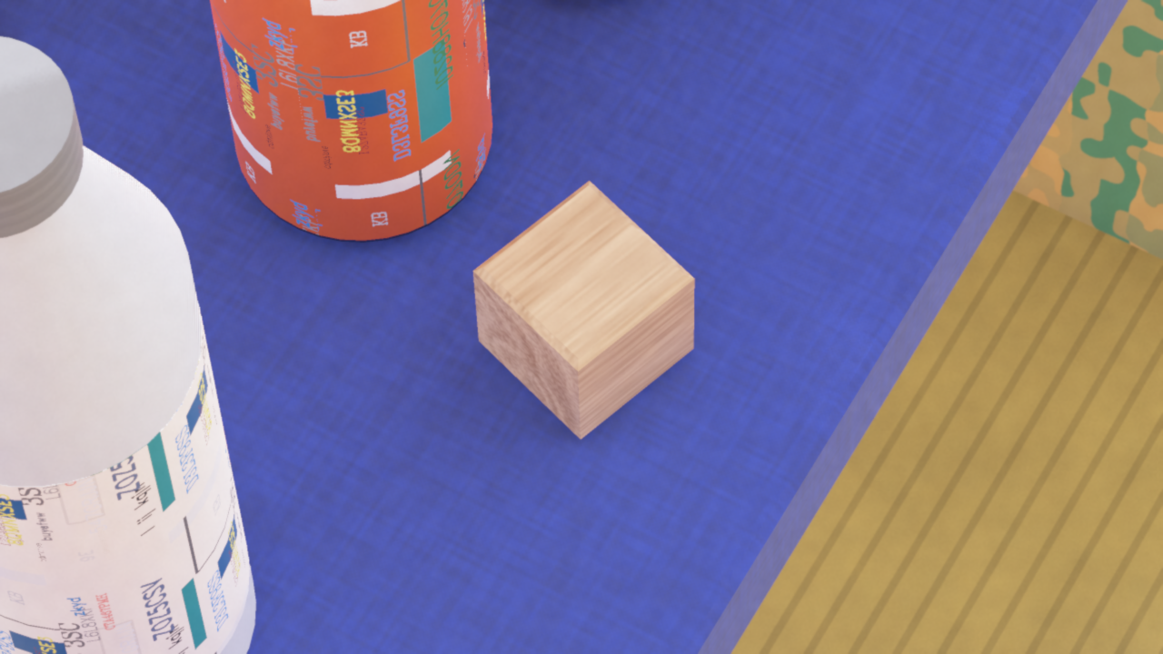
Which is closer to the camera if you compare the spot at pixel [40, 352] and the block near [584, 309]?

the spot at pixel [40, 352]

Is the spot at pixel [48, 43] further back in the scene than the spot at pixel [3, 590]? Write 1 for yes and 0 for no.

1

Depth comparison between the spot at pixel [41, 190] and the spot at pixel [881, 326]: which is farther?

the spot at pixel [881, 326]

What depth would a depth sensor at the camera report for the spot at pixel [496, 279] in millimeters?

796 mm

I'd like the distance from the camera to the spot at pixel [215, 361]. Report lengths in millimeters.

823 mm

